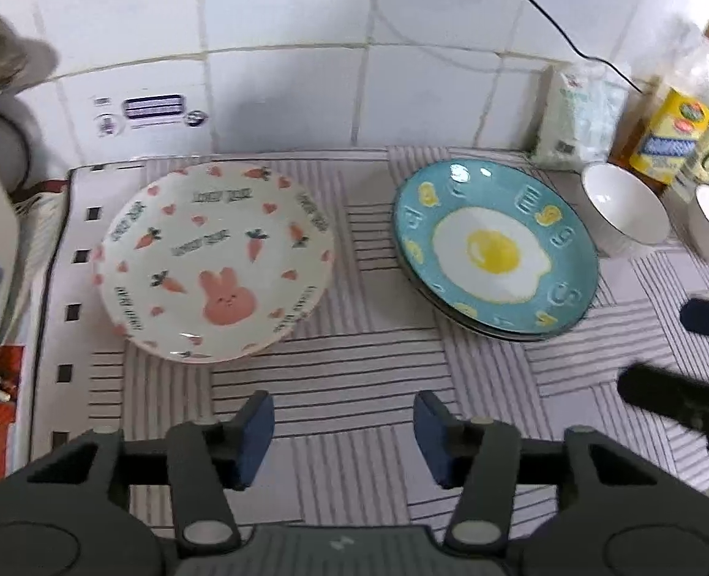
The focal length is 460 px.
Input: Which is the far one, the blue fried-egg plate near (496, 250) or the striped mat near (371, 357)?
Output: The farther one is the blue fried-egg plate.
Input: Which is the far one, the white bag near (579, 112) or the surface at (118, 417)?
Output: The farther one is the white bag near (579, 112).
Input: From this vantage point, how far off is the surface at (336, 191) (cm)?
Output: It's roughly 45.1 centimeters from the lens.
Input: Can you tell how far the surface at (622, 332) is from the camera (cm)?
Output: Around 40.0 centimeters.
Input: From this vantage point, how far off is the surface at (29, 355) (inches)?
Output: I'd estimate 12.3 inches.
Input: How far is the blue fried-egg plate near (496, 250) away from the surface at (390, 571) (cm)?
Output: I get 39.2 centimeters.
